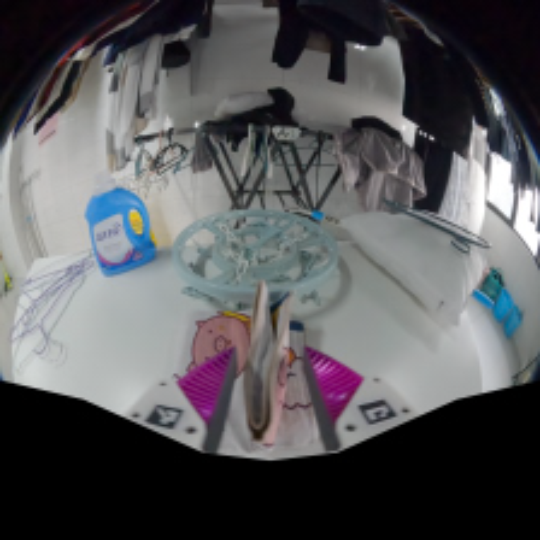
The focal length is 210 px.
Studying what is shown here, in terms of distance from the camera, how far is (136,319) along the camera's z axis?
0.297m

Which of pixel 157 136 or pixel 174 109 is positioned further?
pixel 174 109

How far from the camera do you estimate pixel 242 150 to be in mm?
1251

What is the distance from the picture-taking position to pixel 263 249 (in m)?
0.412

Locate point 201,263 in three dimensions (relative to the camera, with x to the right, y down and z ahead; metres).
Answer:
(-0.148, -0.011, 0.438)

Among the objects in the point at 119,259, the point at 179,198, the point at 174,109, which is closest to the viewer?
the point at 119,259

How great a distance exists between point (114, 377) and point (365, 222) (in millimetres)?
563

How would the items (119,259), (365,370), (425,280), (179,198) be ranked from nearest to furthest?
(365,370) < (425,280) < (119,259) < (179,198)

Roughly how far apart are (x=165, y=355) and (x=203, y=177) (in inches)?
55.85

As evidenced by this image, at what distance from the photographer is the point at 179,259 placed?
33.0 centimetres

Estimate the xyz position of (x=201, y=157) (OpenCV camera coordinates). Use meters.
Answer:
(-0.375, -0.604, 0.989)

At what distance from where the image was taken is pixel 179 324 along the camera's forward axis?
11.85 inches

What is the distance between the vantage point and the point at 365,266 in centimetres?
47.1

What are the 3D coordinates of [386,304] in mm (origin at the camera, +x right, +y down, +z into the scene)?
(228, 70, 364)

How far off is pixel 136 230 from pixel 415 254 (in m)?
0.596

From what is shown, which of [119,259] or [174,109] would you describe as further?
[174,109]

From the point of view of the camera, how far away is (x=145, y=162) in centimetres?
70.1

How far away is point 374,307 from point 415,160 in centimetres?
102.8

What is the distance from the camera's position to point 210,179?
1398 mm

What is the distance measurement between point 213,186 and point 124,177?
2.360 ft

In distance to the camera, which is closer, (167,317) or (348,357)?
(348,357)

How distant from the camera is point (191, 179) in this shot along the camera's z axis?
4.505 feet

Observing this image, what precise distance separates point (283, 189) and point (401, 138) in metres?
0.918
